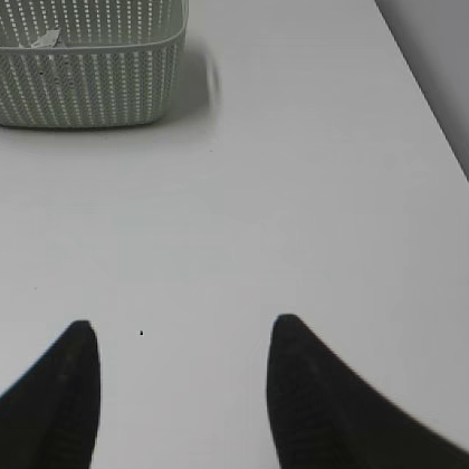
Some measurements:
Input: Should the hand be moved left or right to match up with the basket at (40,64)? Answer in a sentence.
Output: Compared with the jaws, the basket at (40,64) is off to the left.
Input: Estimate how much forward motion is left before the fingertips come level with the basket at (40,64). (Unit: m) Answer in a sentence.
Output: The fingertips would come level with the basket at (40,64) after a forward move of 0.355 meters.
